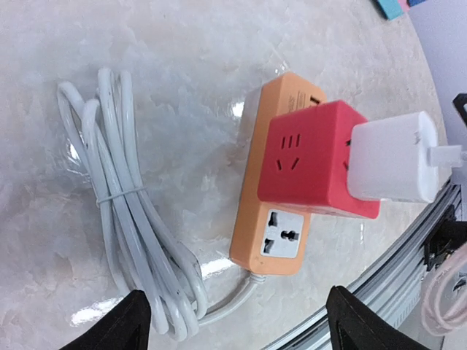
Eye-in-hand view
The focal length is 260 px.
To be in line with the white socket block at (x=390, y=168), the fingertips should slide 7.1 centimetres right.
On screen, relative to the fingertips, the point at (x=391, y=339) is lower.
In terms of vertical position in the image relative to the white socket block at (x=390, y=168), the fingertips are further down.
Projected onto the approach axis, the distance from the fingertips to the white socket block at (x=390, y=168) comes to 3.3 centimetres.
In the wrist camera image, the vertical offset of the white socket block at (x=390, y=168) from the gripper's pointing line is 4.4 centimetres up.
